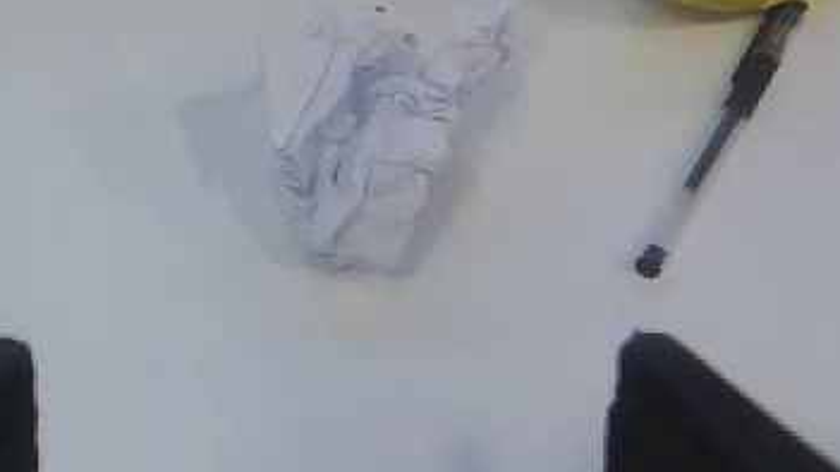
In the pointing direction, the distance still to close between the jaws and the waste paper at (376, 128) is 9.8 inches.
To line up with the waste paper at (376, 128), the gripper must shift right.
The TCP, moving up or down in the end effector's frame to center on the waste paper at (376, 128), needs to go 2.7 inches down.
